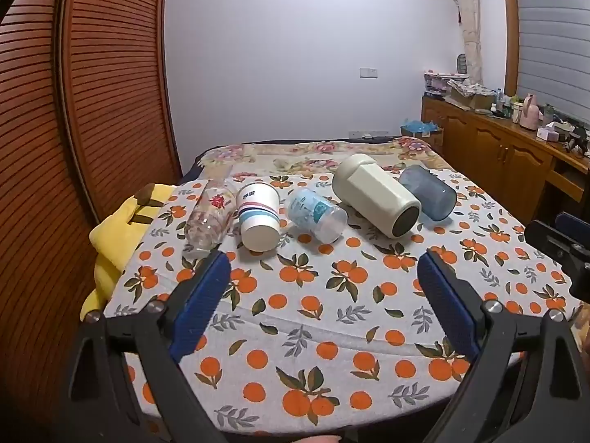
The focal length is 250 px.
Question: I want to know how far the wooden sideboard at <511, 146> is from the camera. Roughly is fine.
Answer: In this image, the depth of the wooden sideboard at <511, 146> is roughly 126 centimetres.

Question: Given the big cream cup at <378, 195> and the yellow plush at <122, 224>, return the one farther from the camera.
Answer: Of the big cream cup at <378, 195> and the yellow plush at <122, 224>, the more remote from the camera is the yellow plush.

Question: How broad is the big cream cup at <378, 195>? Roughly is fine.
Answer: The big cream cup at <378, 195> is approximately 7 centimetres in width.

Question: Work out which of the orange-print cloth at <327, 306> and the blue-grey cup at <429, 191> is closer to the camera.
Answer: Comparing how far the orange-print cloth at <327, 306> and the blue-grey cup at <429, 191> are from the camera, the nearer is the orange-print cloth.

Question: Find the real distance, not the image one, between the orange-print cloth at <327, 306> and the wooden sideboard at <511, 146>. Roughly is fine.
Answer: Straight-line distance, the orange-print cloth at <327, 306> to the wooden sideboard at <511, 146>: 160 centimetres.

